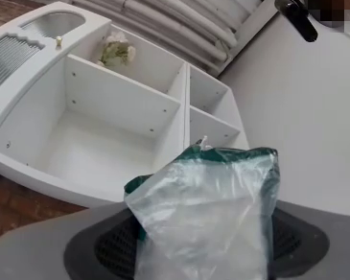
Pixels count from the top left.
Farther one, point column 241, row 13 or the small plant at column 116, row 54? Format: JSON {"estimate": "point column 241, row 13"}
Say which is nearer to the lens: point column 91, row 98 or point column 186, row 55. Format: JSON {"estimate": "point column 91, row 98"}
Between point column 213, row 132 and point column 262, row 28, which is at greater depth? Format: JSON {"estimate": "point column 262, row 28"}
